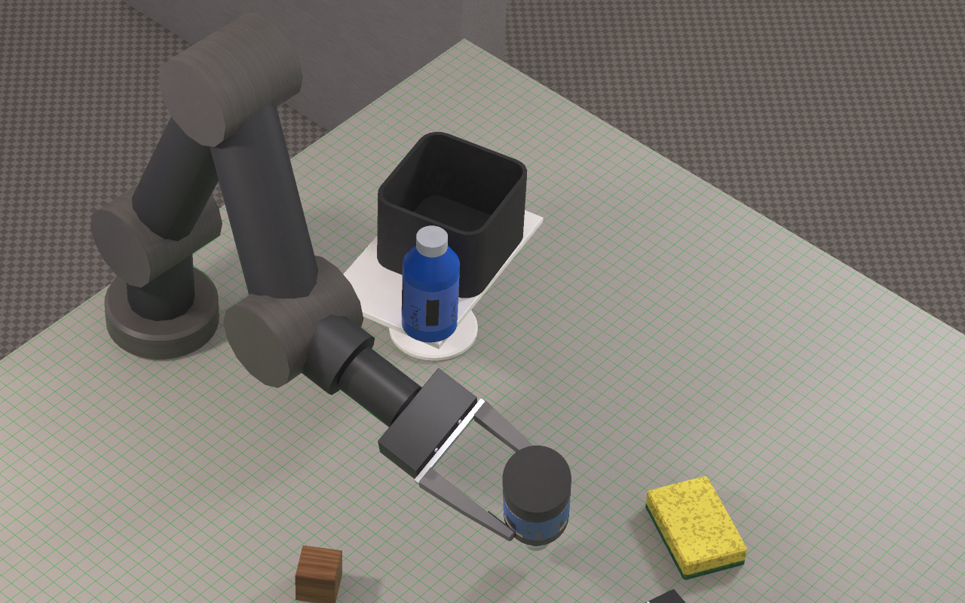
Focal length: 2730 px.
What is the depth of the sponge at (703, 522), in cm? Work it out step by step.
Physical size ≈ 6.9 cm
Edges: (664, 544), (726, 511)
Apparent size = √((726 - 664)² + (544 - 511)²) = 70 px
Distance from the camera = focal length · physical size / apparent size = 2730 · 6.9 / 70 = 269.1 cm
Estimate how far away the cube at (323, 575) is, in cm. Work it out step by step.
Physical size ≈ 4.1 cm
Edges: (296, 572), (340, 578)
Apparent size = √((340 - 296)² + (578 - 572)²) = 44 px
Distance from the camera = focal length · physical size / apparent size = 2730 · 4.1 / 44 = 254.4 cm
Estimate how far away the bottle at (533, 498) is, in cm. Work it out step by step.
Physical size ≈ 5.8 cm
Edges: (503, 498), (570, 498)
Apparent size = 570 - 503 = 67 px
Distance from the camera = focal length · physical size / apparent size = 2730 · 5.8 / 67 = 236.3 cm
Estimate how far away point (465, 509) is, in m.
2.474
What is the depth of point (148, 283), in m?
2.686
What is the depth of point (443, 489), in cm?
247.8
